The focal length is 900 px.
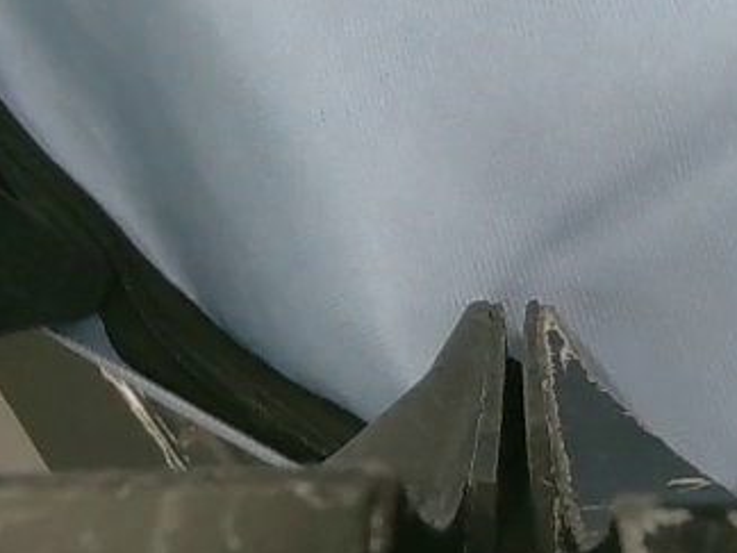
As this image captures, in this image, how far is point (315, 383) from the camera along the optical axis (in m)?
0.193

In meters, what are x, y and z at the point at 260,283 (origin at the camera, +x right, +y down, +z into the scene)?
(-0.022, 0.001, 0.199)

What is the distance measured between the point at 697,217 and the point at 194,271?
0.357 ft

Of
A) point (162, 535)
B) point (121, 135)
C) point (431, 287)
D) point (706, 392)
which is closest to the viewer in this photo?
point (162, 535)

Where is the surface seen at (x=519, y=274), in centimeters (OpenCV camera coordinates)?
(3.2, 0.0, 18.6)

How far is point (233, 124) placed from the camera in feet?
0.674

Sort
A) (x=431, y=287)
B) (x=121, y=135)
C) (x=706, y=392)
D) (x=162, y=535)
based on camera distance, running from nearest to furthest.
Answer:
(x=162, y=535) → (x=706, y=392) → (x=431, y=287) → (x=121, y=135)

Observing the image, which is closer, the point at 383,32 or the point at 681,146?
the point at 681,146

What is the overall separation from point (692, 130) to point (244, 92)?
3.89 inches

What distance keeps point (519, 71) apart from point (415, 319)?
0.057 meters

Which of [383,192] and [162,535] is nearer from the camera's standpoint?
[162,535]

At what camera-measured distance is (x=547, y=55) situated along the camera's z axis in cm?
18.6

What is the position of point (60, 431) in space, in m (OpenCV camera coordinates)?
(-0.117, 0.059, 0.375)

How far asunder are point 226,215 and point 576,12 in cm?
8.8

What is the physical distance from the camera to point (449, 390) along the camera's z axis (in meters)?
0.103

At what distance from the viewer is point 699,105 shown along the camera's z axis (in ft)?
0.567

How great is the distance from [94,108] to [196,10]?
0.114 feet

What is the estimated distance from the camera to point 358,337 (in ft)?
0.624

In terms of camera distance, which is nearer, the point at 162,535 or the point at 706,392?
the point at 162,535

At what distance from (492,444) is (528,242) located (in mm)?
101

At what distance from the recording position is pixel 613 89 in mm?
179

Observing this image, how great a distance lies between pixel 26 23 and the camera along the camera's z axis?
0.757 ft

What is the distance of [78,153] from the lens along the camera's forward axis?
221mm
